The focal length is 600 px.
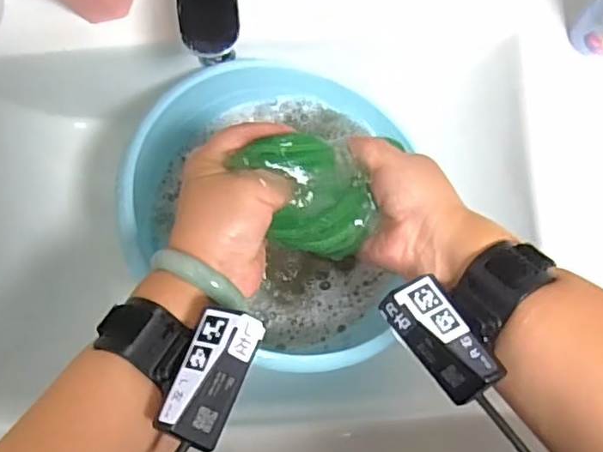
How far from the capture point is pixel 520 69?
0.503m

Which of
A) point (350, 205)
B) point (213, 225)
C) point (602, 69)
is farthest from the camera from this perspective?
point (602, 69)

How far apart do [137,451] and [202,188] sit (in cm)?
15.4

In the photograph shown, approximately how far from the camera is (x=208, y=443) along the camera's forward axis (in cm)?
29.0

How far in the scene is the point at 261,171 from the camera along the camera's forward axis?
0.367 meters

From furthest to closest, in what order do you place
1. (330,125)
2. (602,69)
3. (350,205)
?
(330,125), (602,69), (350,205)

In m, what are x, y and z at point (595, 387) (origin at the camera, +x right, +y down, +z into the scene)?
(0.138, 0.078, 0.296)

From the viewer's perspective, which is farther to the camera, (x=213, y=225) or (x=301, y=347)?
(x=301, y=347)

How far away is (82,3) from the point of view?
46.0 centimetres

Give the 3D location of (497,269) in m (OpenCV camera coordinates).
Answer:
(0.107, 0.026, 0.346)

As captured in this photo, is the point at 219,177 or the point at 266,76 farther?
the point at 266,76

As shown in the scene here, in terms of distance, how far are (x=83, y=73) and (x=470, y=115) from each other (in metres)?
0.368

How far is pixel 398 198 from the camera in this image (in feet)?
1.301

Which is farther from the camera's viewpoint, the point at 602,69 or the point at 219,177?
the point at 602,69

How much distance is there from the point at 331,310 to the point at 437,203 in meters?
0.187

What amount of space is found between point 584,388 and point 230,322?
0.174 meters

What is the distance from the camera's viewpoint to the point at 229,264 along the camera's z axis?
0.350 metres

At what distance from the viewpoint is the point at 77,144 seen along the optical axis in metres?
0.599

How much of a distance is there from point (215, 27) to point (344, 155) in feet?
0.392

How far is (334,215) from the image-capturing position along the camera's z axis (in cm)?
40.1

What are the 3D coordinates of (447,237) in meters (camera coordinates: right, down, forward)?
(0.086, 0.008, 0.375)

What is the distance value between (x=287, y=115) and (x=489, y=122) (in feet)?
0.566

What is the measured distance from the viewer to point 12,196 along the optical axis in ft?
1.799
